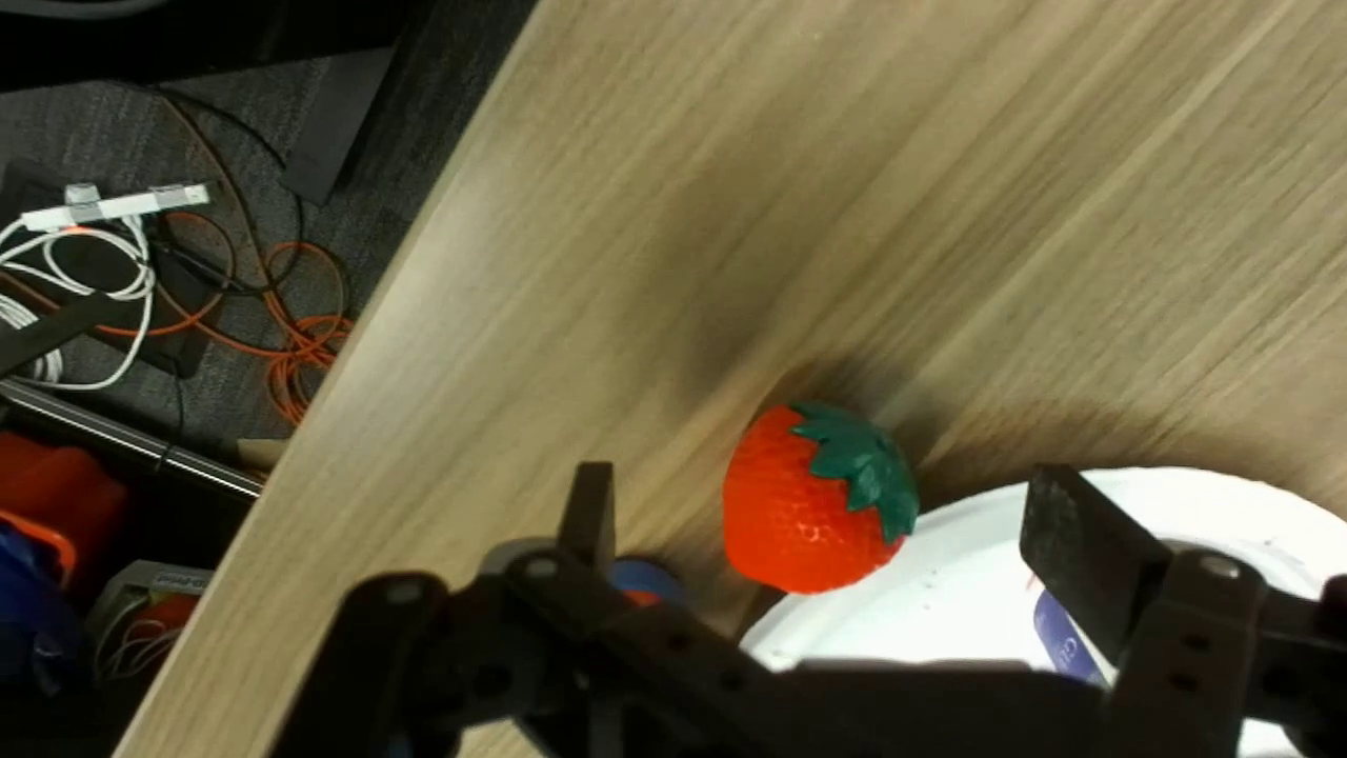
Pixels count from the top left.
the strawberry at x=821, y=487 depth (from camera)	6.7 in
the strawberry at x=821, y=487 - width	1.7 in
